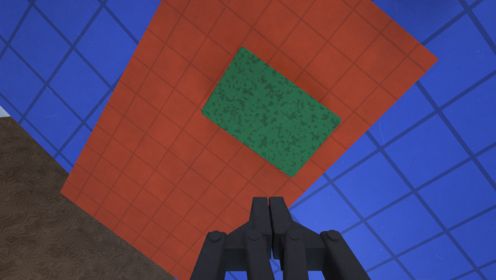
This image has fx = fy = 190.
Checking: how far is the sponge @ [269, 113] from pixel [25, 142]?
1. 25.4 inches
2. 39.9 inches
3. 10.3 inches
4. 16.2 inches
1
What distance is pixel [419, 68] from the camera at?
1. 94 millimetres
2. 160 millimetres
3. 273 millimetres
2
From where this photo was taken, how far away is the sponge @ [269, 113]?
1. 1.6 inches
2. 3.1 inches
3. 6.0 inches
3
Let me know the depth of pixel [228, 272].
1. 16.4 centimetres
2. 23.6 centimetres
2
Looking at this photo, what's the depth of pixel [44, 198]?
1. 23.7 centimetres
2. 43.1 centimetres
2
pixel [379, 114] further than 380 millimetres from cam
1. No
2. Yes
1
